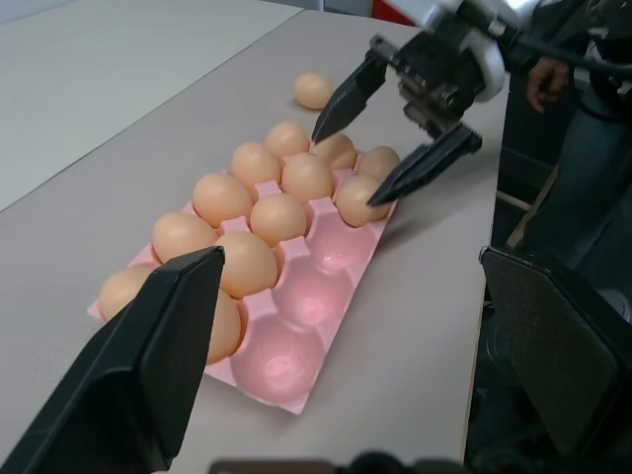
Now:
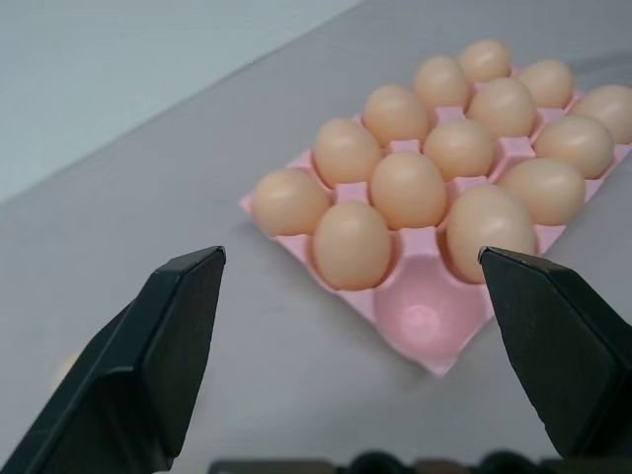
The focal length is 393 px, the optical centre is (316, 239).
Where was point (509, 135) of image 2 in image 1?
[315, 198]
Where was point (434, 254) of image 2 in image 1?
[274, 311]
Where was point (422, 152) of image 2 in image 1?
[249, 226]
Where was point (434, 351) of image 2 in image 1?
[294, 392]
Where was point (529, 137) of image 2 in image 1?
[331, 197]
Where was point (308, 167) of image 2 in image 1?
[151, 261]
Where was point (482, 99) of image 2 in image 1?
[289, 172]
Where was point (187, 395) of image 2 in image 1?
on the gripper
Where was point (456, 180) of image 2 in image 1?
[281, 244]
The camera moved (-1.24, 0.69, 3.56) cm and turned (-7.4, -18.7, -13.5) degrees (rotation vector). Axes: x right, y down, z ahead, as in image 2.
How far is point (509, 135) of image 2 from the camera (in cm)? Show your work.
Same point in image 1: (315, 198)
Lens distortion: small
With the camera's turn undone = (315, 198) rotated by (7.4, 18.7, 13.5) degrees = (465, 159)
Disparity in x = 465 − 509 = -44 px
Pixels from centre = 465 − 316 = 149 px
Depth = (focal length × move right − pixels from centre × move ahead) ÷ disparity = (393 × (-1.24) − 149 × 3.56) ÷ (-44) = (-487.32 − 530.44) ÷ (-44) = -1017.76 ÷ (-44) = 23.1 cm
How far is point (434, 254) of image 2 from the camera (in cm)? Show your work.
Same point in image 1: (274, 311)
Lens distortion: small
With the camera's turn undone = (274, 311) rotated by (7.4, 18.7, 13.5) degrees = (393, 264)
Disparity in x = 393 − 434 = -41 px
Pixels from centre = 393 − 316 = 77 px
Depth = (focal length × move right − pixels from centre × move ahead) ÷ disparity = (393 × (-1.24) − 77 × 3.56) ÷ (-41) = (-487.32 − 274.12) ÷ (-41) = -761.44 ÷ (-41) = 18.6 cm
